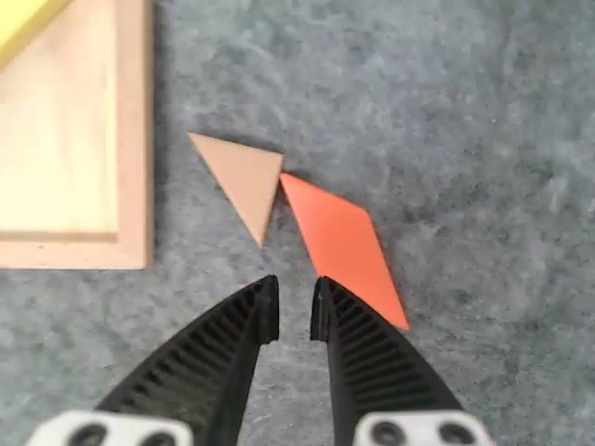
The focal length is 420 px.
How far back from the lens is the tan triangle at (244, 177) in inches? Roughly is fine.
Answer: 6 inches
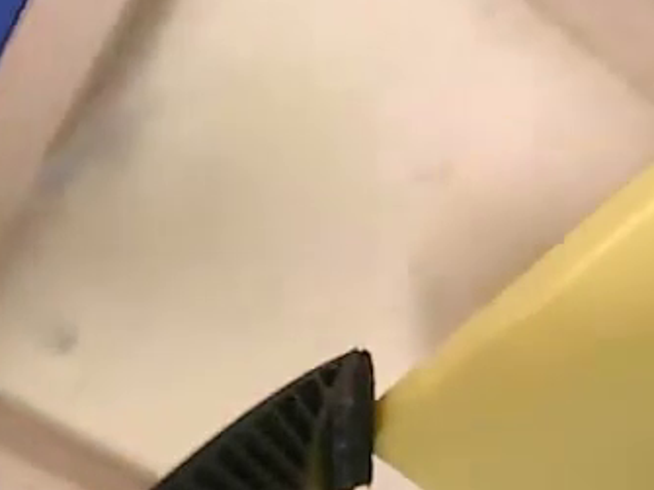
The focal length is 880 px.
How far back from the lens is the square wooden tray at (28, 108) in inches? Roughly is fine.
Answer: 5 inches
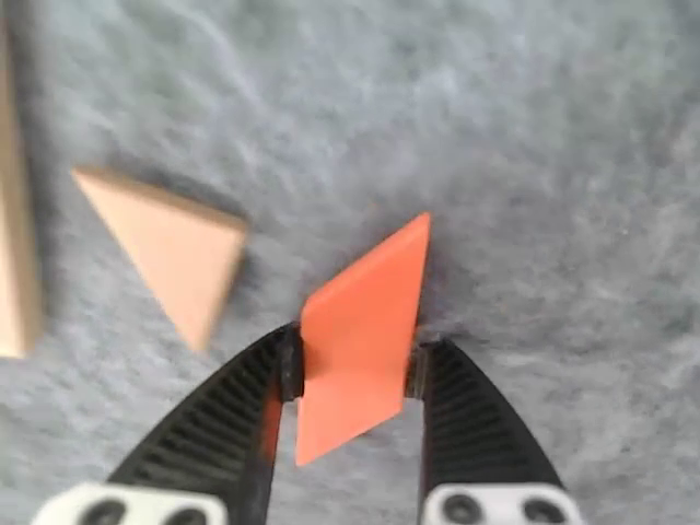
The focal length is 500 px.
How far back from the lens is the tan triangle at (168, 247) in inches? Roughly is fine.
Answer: 4 inches
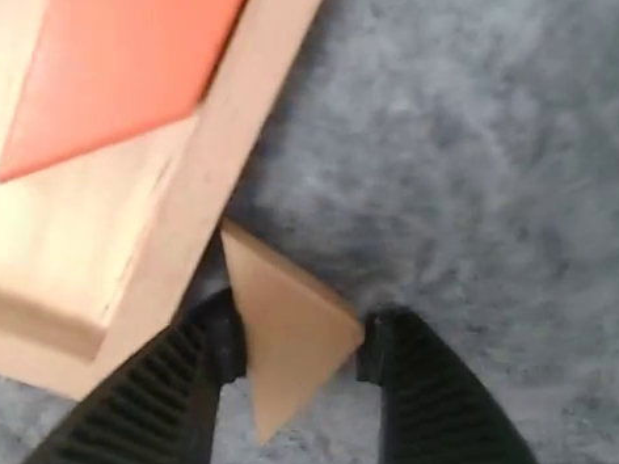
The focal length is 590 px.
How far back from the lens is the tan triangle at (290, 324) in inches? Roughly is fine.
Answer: 5 inches
